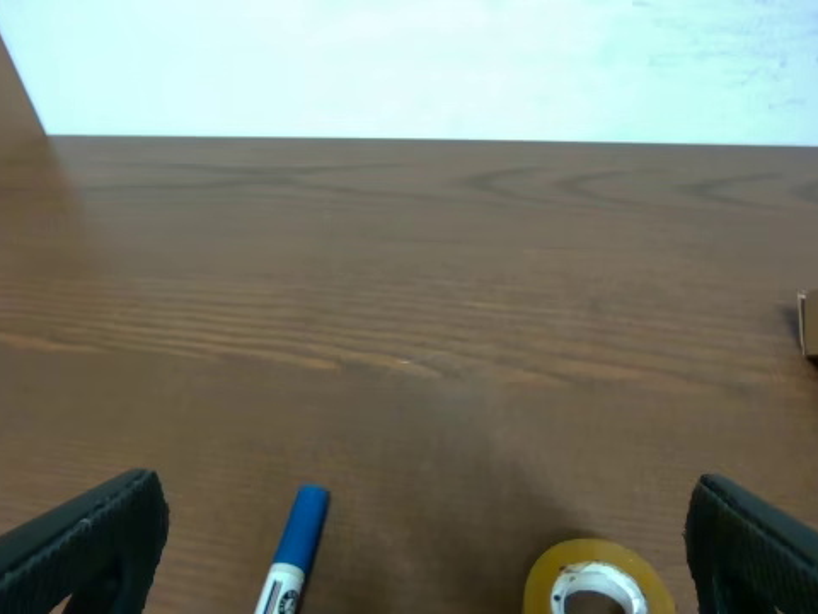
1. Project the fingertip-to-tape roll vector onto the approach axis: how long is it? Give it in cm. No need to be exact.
about 8 cm
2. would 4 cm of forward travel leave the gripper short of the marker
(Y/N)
Y
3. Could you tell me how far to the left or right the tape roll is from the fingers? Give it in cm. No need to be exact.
right: 7 cm
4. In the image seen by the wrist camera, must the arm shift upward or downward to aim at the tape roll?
down
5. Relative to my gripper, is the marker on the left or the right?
left
